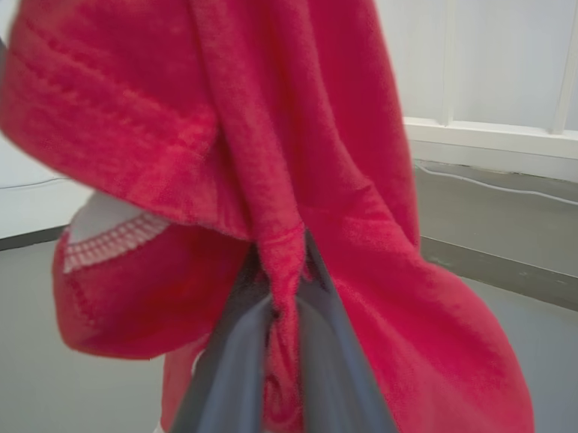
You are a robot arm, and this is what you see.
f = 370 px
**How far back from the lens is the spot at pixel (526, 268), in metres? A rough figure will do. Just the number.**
0.67

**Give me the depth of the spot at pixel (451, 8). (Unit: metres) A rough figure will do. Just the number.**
0.65

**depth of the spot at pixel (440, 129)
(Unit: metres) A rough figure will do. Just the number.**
0.77

